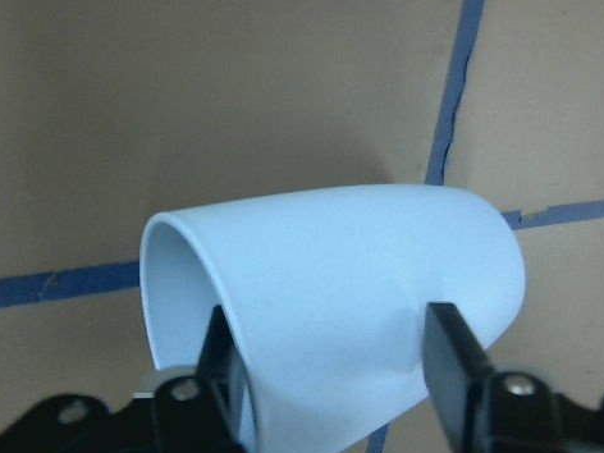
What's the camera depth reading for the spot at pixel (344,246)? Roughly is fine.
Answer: 0.16 m.
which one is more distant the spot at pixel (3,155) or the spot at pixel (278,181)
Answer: The spot at pixel (278,181).
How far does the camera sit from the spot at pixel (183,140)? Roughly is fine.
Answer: 0.18 m.
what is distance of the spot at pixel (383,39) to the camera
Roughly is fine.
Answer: 0.20 m.
